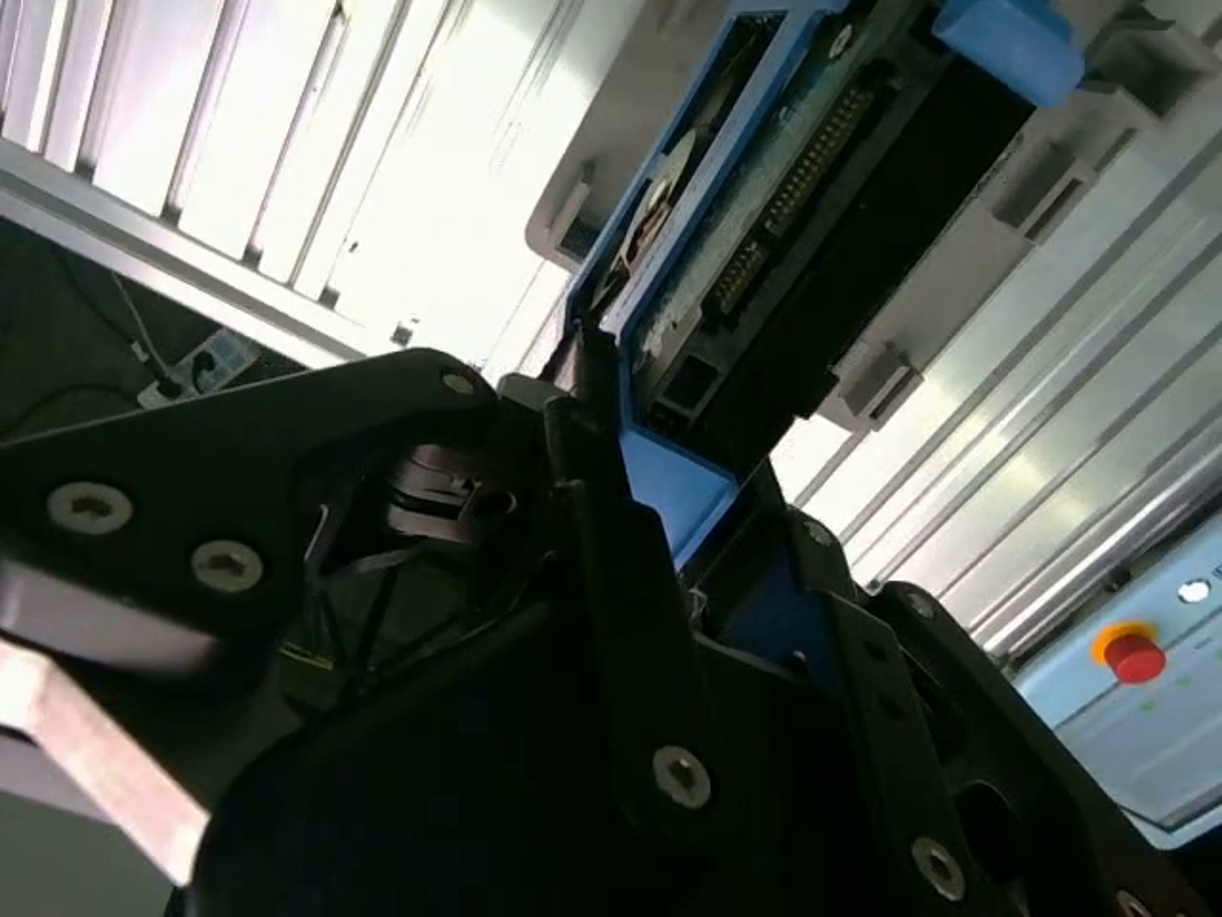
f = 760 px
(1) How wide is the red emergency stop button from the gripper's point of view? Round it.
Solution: Approximately 3 centimeters
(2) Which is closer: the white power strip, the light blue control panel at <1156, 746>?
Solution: The light blue control panel
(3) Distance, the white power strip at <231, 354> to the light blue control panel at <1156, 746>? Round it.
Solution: Approximately 128 centimeters
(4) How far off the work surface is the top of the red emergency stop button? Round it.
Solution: Approximately 5 centimeters
